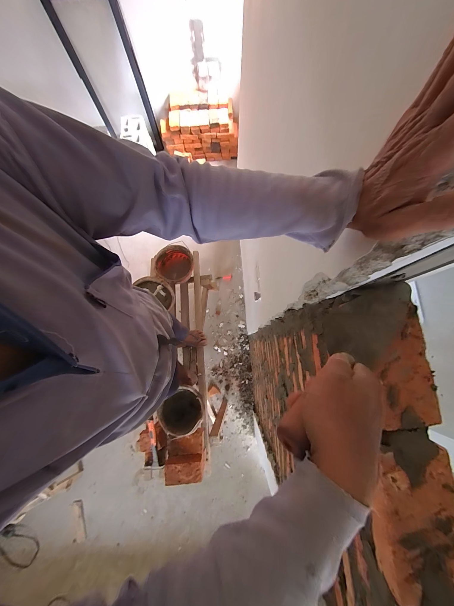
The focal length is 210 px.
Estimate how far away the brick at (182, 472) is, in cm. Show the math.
Edges: (164, 469), (204, 469)
Real span ≈ 20.3 cm
Span in the image = 204 - 164 = 40 px
Distance = focal length * real span / span in the image = 210 * 20.3 / 40 = 106.6 cm
